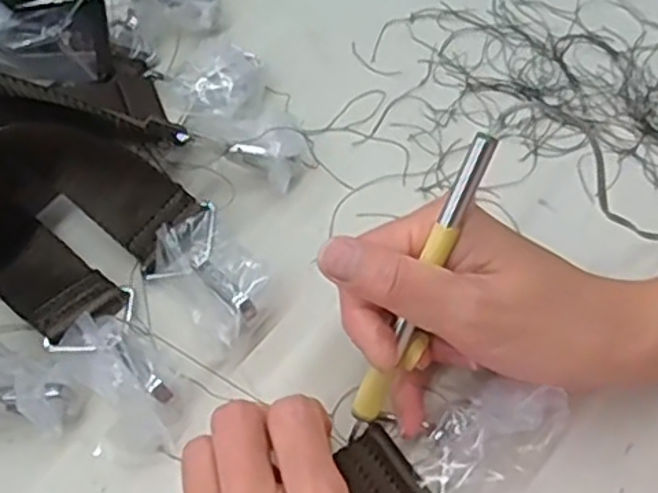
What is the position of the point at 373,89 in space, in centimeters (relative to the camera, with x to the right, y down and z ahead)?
(2.4, -8.5, 42.2)

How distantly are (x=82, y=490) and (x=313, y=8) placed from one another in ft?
0.951

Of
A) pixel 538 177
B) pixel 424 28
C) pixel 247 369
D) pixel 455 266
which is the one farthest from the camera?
pixel 424 28

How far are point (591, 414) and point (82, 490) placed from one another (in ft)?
0.711

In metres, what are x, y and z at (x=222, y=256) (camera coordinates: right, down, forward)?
(-0.049, 0.005, 0.356)

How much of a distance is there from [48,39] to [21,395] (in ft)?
0.611

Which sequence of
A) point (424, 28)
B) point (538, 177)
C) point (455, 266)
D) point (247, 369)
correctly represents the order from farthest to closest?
point (424, 28) > point (538, 177) > point (247, 369) > point (455, 266)

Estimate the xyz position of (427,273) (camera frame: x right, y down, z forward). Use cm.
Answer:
(3.6, 1.0, 28.6)

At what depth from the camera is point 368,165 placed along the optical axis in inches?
15.68

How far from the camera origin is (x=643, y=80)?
1.385ft

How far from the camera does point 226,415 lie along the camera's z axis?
0.283 metres

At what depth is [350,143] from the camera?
1.332 ft

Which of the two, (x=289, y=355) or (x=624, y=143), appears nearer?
(x=289, y=355)

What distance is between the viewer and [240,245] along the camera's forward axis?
1.176 ft

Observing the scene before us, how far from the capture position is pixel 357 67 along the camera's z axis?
0.431 metres

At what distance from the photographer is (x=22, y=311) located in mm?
352

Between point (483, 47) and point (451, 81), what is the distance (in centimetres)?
3.1

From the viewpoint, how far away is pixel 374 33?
0.445 m

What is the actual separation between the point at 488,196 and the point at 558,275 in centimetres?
9.7

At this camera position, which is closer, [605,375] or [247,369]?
[605,375]

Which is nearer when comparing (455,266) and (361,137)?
(455,266)

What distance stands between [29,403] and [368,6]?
28.7cm

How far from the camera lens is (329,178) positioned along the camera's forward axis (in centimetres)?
39.4
